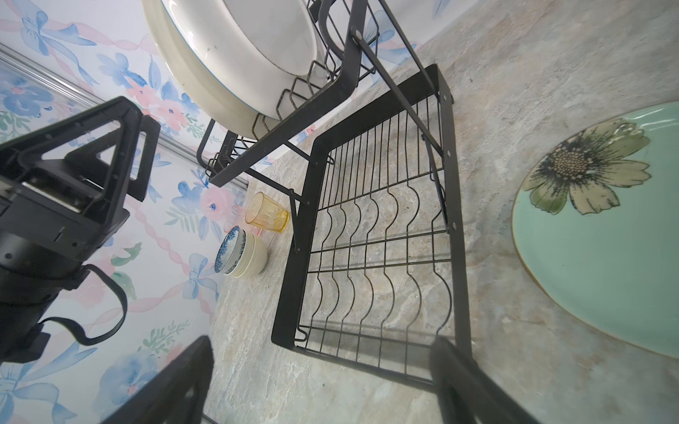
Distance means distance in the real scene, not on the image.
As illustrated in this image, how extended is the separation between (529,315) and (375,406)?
0.679ft

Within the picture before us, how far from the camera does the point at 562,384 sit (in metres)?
0.223

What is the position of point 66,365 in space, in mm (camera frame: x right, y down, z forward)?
(-640, 338, 509)

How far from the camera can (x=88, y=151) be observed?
0.201 m

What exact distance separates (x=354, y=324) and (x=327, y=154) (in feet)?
1.165

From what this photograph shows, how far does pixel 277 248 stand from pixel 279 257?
0.102ft

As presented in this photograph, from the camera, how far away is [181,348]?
2.280 feet

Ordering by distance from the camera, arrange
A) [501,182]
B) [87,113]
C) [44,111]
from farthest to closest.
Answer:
[44,111]
[501,182]
[87,113]

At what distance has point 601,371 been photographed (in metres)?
0.213

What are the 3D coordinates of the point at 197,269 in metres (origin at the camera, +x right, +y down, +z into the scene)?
(-0.494, 0.185, 0.794)

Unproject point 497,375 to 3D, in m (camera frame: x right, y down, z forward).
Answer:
(0.155, 0.152, 0.251)

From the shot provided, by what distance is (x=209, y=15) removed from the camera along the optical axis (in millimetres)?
177

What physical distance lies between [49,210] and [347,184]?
0.416 metres

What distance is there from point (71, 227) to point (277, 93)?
0.177m

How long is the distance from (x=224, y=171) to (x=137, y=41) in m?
0.558

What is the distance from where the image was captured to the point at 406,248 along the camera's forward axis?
35.7cm

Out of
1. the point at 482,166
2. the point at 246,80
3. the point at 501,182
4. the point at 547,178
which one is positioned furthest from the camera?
the point at 482,166

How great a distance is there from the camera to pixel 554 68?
0.330m

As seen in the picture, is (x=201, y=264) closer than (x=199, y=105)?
No

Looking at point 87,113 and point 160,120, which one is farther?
point 160,120

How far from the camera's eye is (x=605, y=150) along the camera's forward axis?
25.7 cm

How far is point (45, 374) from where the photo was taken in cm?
48.2

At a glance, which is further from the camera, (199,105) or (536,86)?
(536,86)
